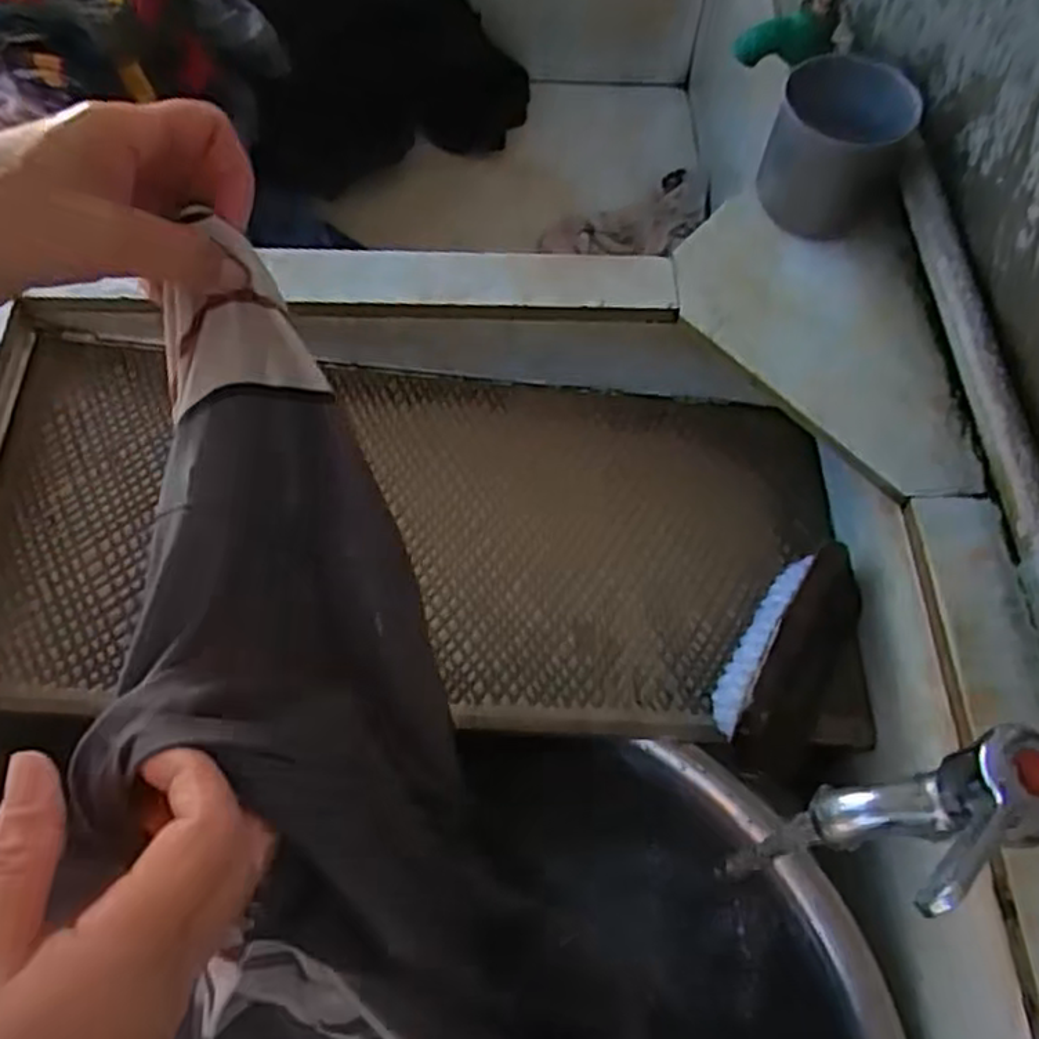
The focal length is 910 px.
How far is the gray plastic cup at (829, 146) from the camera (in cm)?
50.5
